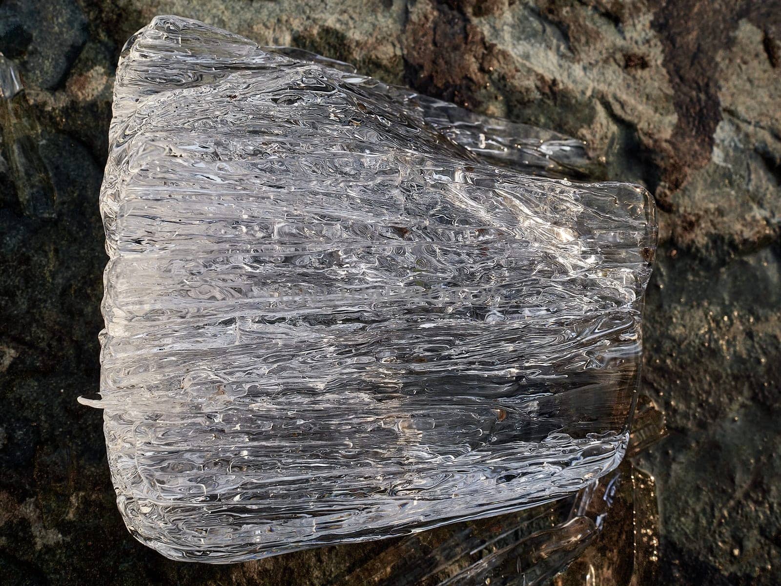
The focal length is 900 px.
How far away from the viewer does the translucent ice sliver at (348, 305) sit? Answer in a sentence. In camera coordinates, the translucent ice sliver at (348, 305) has a depth of 0.184 meters.
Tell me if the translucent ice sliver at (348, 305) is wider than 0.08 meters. Yes
